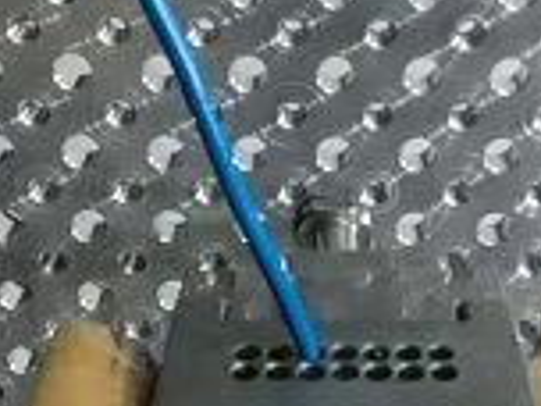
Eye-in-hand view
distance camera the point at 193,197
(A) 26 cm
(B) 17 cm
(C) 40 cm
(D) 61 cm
A
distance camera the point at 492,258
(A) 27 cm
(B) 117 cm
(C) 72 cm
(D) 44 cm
A
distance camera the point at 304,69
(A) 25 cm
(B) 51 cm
A
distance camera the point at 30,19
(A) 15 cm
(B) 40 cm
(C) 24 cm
C
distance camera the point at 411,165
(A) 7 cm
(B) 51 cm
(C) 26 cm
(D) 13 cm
C
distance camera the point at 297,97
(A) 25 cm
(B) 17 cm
A
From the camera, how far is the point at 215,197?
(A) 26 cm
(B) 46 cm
A
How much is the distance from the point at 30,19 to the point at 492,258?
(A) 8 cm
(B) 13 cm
B
